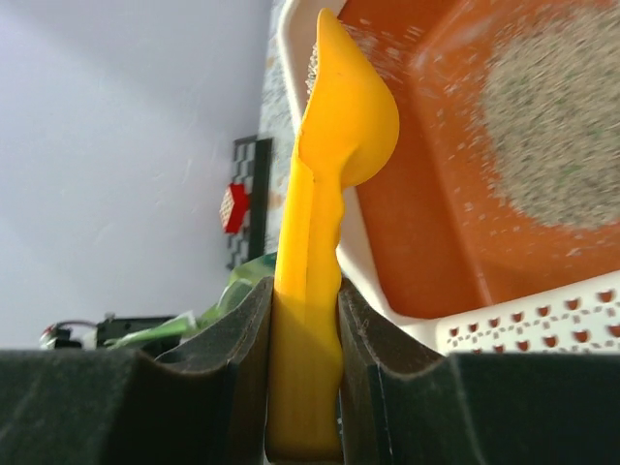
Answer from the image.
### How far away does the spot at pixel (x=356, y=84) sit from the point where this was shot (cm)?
16.1 cm

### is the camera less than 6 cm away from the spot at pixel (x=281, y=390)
No

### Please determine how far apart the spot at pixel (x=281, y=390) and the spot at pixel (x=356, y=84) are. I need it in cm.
12.4 cm

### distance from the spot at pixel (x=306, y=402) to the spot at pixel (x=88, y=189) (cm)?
85.0 cm

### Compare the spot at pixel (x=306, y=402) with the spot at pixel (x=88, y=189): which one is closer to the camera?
The spot at pixel (x=306, y=402)

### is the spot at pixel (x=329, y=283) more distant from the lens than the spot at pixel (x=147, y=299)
No

